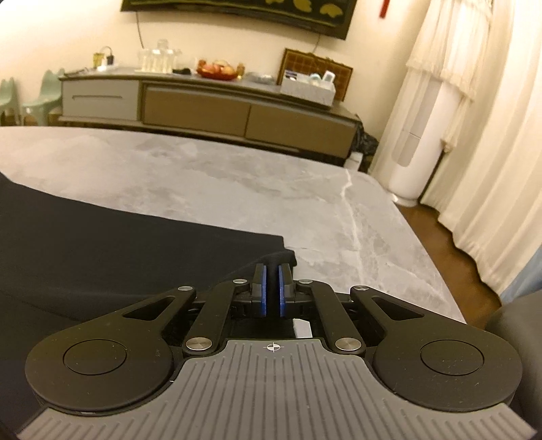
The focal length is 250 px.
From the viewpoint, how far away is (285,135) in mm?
1206

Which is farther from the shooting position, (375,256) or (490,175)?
(490,175)

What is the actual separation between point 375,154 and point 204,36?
1272mm

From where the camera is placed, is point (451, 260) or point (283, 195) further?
point (451, 260)

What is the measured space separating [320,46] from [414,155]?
0.837 metres

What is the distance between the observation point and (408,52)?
47.29 inches

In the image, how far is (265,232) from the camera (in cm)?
22.5

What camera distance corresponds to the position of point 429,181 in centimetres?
133.6

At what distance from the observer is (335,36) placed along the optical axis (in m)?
1.130

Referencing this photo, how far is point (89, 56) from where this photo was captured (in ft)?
3.675

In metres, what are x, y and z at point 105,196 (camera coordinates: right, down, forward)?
(-0.169, -0.024, 0.209)

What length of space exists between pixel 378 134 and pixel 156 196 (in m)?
1.639

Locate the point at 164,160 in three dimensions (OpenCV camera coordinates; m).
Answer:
(-0.139, -0.073, 0.288)

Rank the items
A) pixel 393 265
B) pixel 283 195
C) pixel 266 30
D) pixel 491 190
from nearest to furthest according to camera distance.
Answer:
pixel 393 265
pixel 283 195
pixel 491 190
pixel 266 30

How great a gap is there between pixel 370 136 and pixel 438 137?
46.7 centimetres

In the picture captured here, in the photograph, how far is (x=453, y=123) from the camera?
41.23 inches

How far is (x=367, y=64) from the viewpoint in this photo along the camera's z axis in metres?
1.283

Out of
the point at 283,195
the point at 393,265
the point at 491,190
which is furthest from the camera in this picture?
the point at 491,190

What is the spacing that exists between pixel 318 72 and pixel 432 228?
44.13 inches

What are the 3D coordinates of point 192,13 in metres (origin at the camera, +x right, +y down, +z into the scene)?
(-0.501, -1.235, 1.079)

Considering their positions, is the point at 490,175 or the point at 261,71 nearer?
the point at 490,175

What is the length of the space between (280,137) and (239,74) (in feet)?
1.491

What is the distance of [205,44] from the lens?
1.213m
